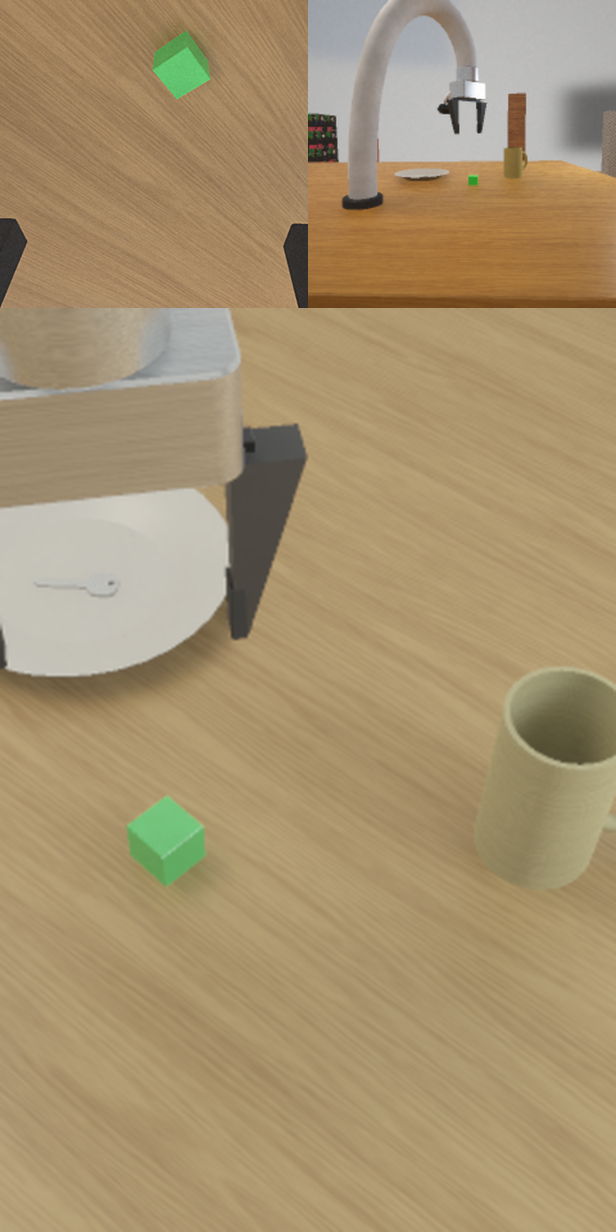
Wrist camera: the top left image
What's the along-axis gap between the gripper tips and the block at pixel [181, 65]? That'd be 0.133 m.
